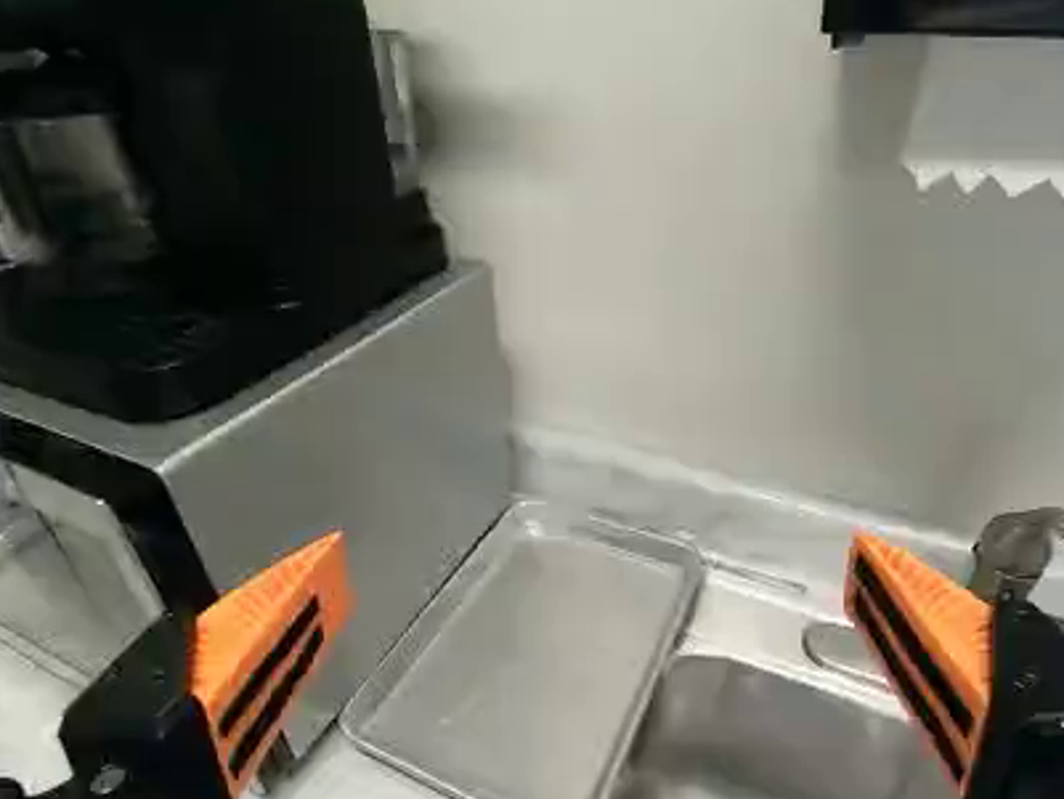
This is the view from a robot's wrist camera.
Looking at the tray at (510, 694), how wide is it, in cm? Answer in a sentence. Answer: The physical width of the tray at (510, 694) comes out to 23.1 cm.
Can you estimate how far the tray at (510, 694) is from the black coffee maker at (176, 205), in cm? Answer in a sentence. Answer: The distance of the black coffee maker at (176, 205) from the tray at (510, 694) is about 47.1 cm.
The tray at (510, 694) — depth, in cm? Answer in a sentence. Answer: From where the picture was taken, the tray at (510, 694) is about 57.7 cm away.
